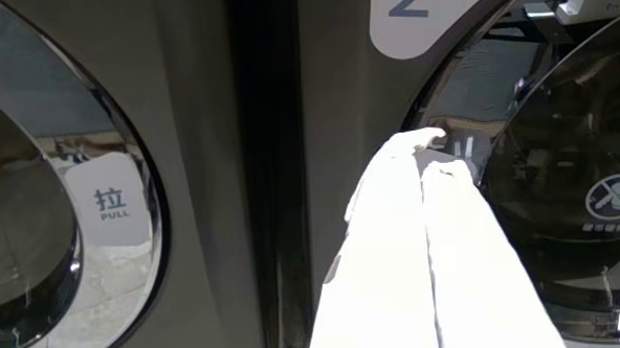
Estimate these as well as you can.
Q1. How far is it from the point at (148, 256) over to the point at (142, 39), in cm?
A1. 22.4 cm.

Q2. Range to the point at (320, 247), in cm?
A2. 65.2 cm.

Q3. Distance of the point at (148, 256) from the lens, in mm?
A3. 623 mm.

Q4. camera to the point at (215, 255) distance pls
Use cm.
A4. 64.7 cm.

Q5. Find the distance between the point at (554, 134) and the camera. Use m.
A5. 0.539 m.

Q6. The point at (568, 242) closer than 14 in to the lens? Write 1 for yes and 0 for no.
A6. 0

